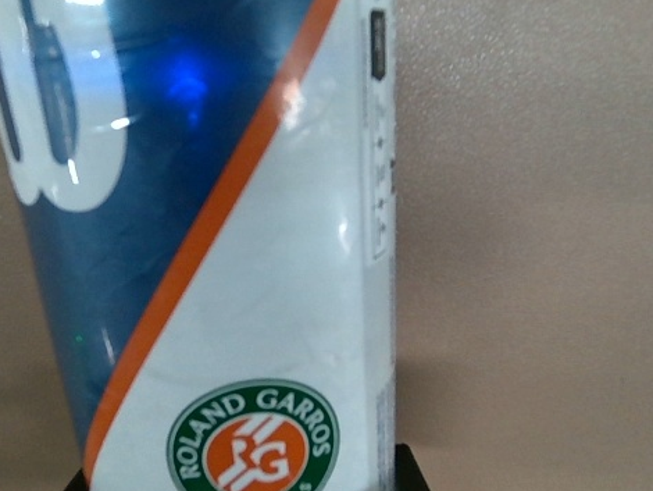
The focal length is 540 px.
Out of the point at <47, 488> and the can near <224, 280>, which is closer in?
The can near <224, 280>, by the look of it.
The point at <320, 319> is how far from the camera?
Estimated at 9.3 cm.
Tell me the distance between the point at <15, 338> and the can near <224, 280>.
About 10.6 cm apart.
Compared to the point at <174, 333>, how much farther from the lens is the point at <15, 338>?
Depth difference is 6.7 cm.
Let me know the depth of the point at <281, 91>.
Close to 8.0 cm.
